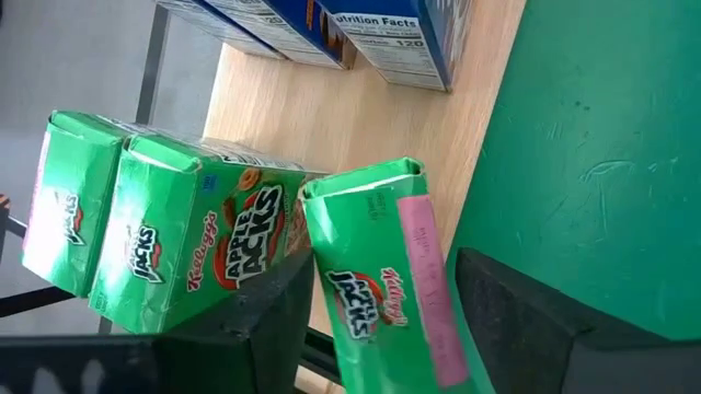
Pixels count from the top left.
### If the goal is to get the green cereal carton @ column 83, row 140 nearer the photo's vertical midline, should I tap its right or left side?
a. right b. left
b

### If you guide a person sharing the camera's view toward the green cereal carton @ column 83, row 140 by clock directions, with 12 straight ahead, is it closer to 3 o'clock or 9 o'clock?
a. 9 o'clock b. 3 o'clock
a

